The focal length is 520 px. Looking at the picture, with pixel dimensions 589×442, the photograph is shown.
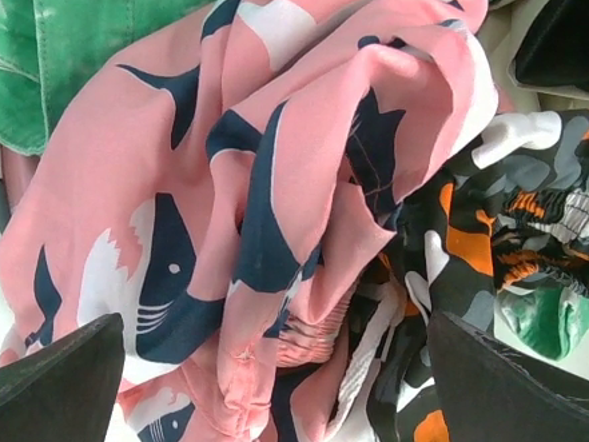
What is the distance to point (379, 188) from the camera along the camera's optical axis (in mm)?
156

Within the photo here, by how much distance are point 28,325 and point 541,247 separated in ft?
0.715

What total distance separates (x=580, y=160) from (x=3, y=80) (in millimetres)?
257

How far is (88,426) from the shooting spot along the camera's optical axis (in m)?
0.118

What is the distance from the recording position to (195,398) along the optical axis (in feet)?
0.507

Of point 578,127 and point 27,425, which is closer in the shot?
point 27,425

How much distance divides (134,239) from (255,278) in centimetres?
4.6

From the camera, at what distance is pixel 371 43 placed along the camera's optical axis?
0.496 ft

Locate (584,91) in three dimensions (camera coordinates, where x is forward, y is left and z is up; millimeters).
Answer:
(302, -163, 72)

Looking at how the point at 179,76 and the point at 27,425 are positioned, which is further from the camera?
the point at 179,76

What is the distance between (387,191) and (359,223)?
0.046 ft

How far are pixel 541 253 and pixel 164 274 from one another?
16.7 cm

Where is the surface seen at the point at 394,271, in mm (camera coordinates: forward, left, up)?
(179, -35, -18)

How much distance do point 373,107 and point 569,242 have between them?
10.6cm

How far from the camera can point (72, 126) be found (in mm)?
183

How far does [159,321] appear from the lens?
5.67 inches

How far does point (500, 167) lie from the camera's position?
0.579 feet

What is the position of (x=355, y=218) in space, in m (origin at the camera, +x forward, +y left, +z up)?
(0.150, -0.018, 0.000)

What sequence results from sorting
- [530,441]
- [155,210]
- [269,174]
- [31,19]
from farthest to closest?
[31,19] → [155,210] → [269,174] → [530,441]

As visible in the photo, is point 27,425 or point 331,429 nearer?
point 27,425

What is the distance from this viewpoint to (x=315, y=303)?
168 mm

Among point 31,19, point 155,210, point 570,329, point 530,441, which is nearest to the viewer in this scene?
point 530,441

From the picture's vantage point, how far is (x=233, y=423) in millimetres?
142
